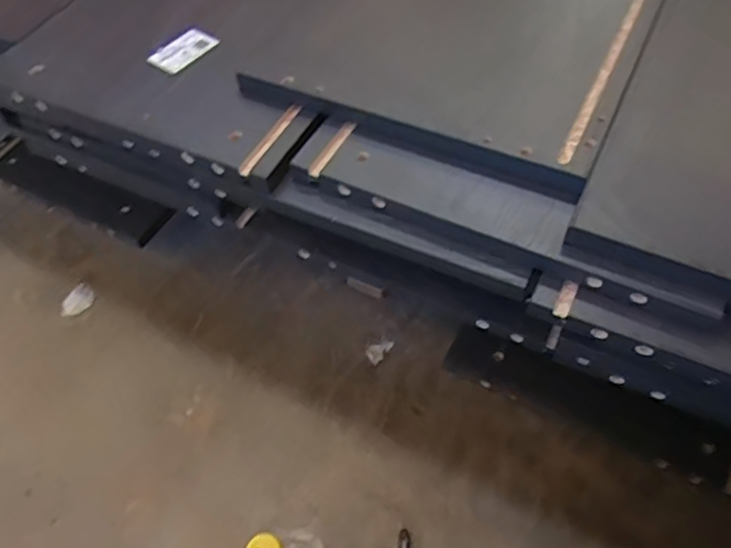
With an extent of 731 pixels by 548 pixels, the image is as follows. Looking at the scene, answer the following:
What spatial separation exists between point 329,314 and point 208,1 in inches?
16.51

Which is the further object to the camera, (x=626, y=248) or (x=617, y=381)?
(x=617, y=381)

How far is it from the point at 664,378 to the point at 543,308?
115 millimetres

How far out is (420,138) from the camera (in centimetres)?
50.3

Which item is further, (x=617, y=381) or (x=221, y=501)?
(x=221, y=501)

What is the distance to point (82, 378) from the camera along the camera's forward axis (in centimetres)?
82.0

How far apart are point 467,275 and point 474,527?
36.3 centimetres

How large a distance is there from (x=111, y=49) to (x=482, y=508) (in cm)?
63.6

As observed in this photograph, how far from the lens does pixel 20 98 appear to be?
1.966ft

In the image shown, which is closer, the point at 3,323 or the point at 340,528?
the point at 340,528

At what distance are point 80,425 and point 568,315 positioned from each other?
63.3cm

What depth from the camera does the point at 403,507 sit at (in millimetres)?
706

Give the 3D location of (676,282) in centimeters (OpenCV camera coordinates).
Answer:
(21.4, 0.6, 41.9)

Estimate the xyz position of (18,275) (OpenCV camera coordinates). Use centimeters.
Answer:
(-52.0, 0.3, 92.3)

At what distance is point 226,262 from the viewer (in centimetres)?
90.3

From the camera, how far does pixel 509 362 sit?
0.67m

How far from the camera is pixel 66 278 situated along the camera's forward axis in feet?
3.02

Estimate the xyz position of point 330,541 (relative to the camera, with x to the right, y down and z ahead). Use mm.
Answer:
(-40, 301, 690)

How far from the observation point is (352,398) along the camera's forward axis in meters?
0.80

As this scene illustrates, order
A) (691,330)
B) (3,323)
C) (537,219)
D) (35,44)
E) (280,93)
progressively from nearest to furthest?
(691,330), (537,219), (280,93), (35,44), (3,323)

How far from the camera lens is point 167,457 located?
763 mm

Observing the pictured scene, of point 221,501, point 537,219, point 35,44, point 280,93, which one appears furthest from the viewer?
point 221,501

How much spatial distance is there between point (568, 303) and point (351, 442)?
396 mm
